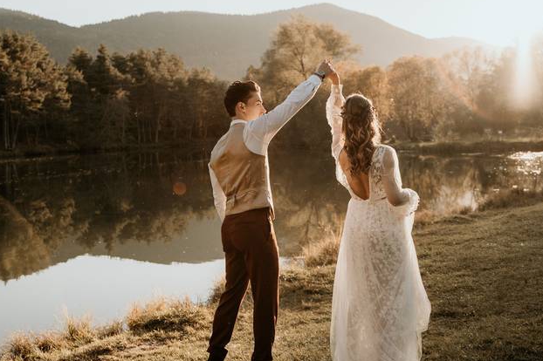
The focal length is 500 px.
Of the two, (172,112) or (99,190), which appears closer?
(99,190)

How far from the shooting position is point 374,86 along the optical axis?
40649 mm

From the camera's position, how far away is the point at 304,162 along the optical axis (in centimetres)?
3650

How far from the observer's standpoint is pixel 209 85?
63.1 metres

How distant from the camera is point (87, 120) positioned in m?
53.1

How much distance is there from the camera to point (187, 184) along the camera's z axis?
89.8ft

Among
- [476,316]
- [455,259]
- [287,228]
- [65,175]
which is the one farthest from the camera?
[65,175]

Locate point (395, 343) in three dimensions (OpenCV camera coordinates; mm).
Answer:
(1018, 1342, 4266)

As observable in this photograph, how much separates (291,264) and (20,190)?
1945cm

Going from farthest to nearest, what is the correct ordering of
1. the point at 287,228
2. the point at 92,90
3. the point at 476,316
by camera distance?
the point at 92,90 > the point at 287,228 > the point at 476,316

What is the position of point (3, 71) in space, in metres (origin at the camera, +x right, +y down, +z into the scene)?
(-24.46, -9.90, 44.29)

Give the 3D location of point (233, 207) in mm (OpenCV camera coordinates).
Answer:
(-317, 224, 4155)

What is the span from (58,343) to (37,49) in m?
54.5

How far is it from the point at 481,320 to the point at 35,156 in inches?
1889

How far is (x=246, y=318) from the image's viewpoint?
7340 mm

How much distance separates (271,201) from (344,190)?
1942 cm

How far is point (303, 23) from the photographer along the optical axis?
42.1m

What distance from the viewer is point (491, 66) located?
56.7 m

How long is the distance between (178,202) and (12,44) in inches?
1478

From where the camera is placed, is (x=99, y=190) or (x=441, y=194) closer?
(x=441, y=194)

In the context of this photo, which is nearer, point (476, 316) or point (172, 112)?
point (476, 316)

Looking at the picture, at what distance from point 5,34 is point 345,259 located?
54.9 meters

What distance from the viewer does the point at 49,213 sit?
19660 millimetres
